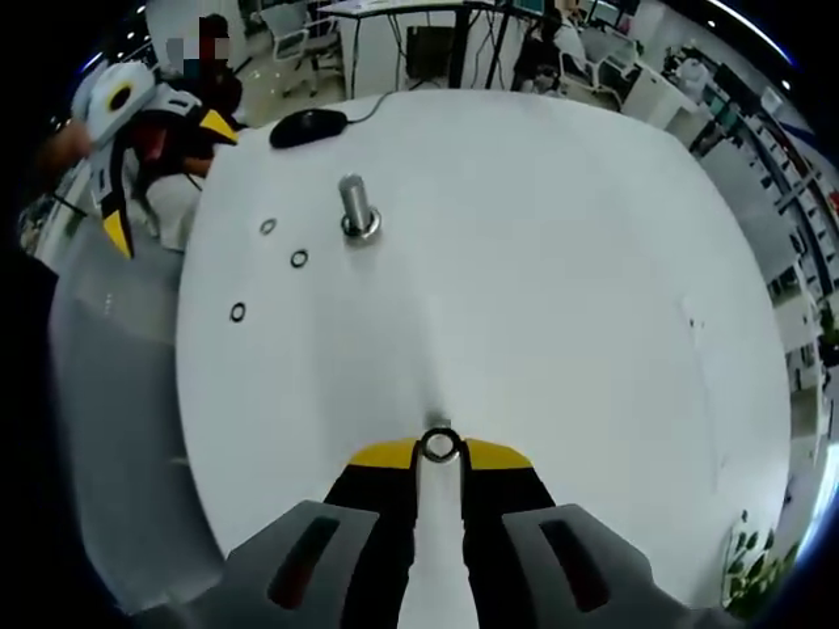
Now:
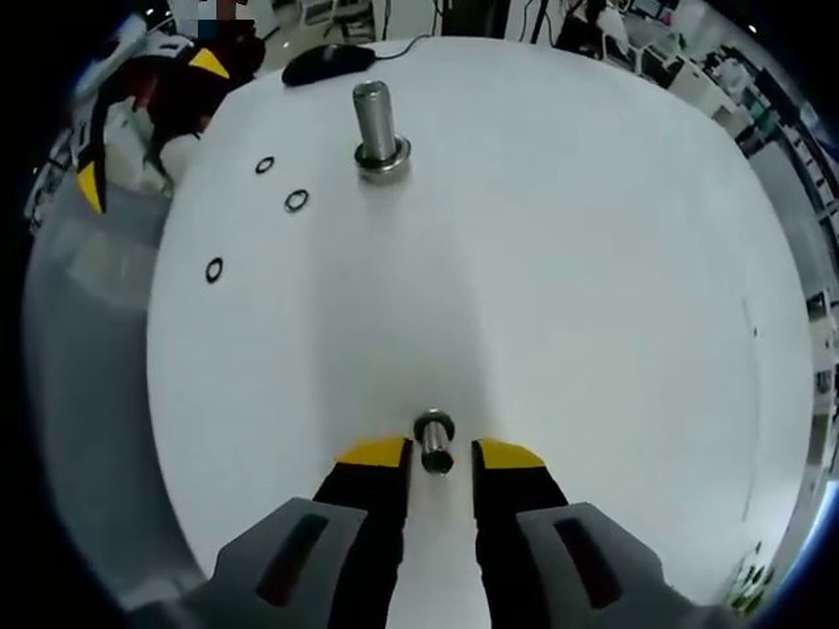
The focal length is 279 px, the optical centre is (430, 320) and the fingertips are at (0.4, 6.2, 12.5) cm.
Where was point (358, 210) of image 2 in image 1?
[347, 267]
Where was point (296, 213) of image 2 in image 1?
[299, 269]
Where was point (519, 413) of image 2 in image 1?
[494, 414]
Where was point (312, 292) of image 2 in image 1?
[318, 329]
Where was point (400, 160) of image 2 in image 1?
[375, 228]
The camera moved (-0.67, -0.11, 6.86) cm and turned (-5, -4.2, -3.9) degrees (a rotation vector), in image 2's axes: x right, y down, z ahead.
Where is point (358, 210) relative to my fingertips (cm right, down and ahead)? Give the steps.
In image 1: (347, 267)
Lens distortion: too large to triangulate
Depth ≈ 16.1 cm
Right of the camera ≈ -4.5 cm
Down from the camera ≈ -6.9 cm
From the fingertips = (right, down, depth) - fingertips = (-4.5, -6.9, 16.1) - (0.4, 6.2, 12.5) = (-4.9, -13.1, 3.6) cm
Would the fingertips close on that exact spot? no
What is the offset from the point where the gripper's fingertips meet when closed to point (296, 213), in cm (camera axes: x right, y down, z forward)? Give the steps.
In image 1: (299, 269)
Lens distortion: too large to triangulate
Depth ≈ 16.1 cm
Right of the camera ≈ -8.9 cm
Down from the camera ≈ -7.1 cm
From the fingertips = (right, down, depth) - fingertips = (-8.9, -7.1, 16.1) - (0.4, 6.2, 12.5) = (-9.3, -13.3, 3.6) cm
Would the fingertips close on that exact spot? no
